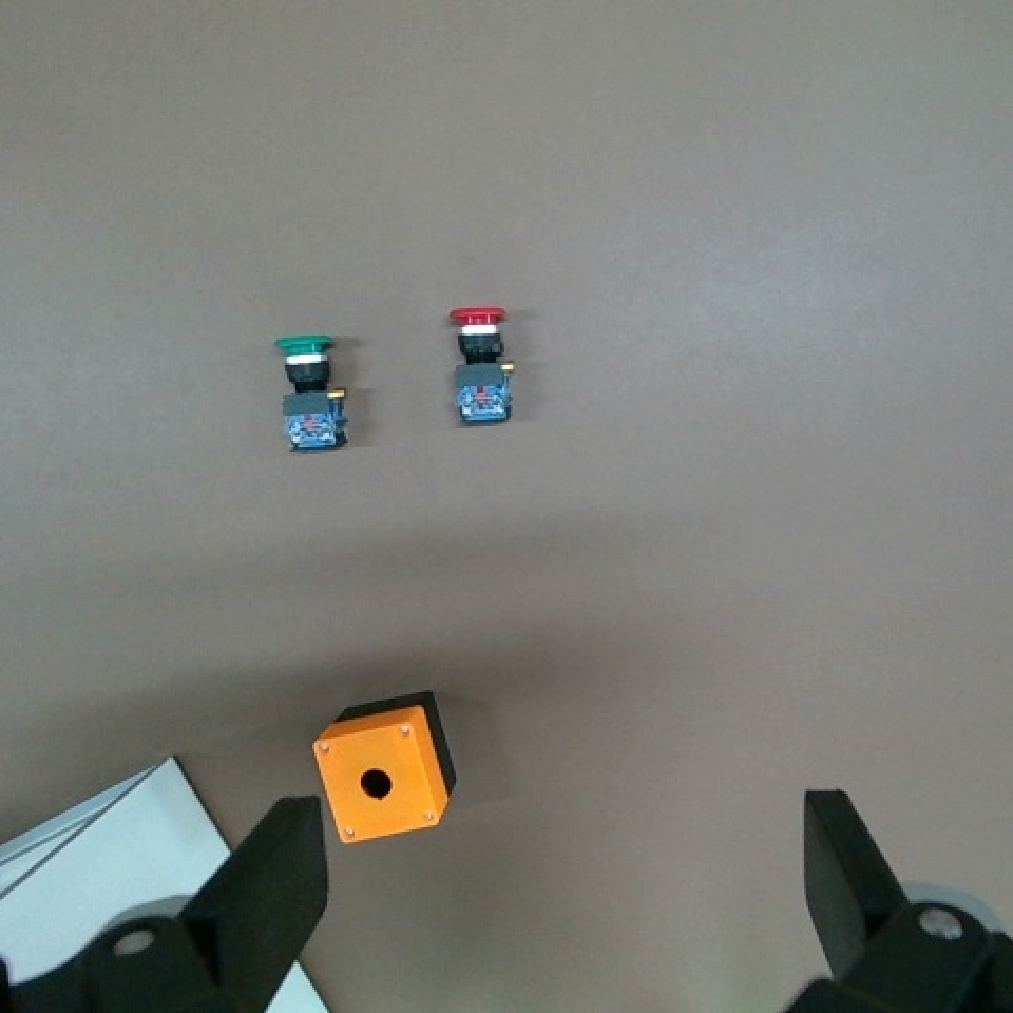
Estimate the camera's range to the orange box.
(A) 26.1 cm
(B) 12.0 cm
(C) 56.4 cm
=> C
How wide must the gripper open to fit around the orange box?
(A) 8.6 cm
(B) 18.3 cm
=> A
